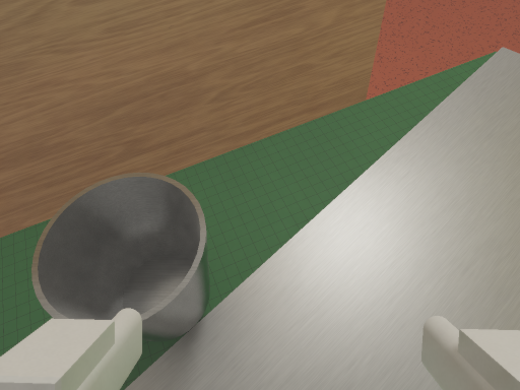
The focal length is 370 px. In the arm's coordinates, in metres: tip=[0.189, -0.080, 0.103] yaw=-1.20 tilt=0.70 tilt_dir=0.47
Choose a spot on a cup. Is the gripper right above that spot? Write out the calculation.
Cup: at (127, 255)
Spot straight below the gripper: (286, 376)
Error right in the image ≈ -0.106 m
Error up in the image ≈ 0.069 m
Image right, in the arm's axes = (cos(yaw), sin(yaw)) = (cos(-1.20), sin(-1.20)) = (0.362, -0.932)
Image up, in the arm's axes = (-sin(yaw), cos(yaw)) = (0.932, 0.362)
Move = error right · image right + error up · image up = -0.106 · (0.362, -0.932) + 0.069 · (0.932, 0.362) = (0.026, 0.124) m
Goal = tip + move = (0.189, -0.080) + (0.026, 0.124) = (0.215, 0.044) m
Length of the move = √(0.026² + 0.124²) = 0.127 m
Lined up (within 0.02 m)? 0.127 ≥ 0.02, so no
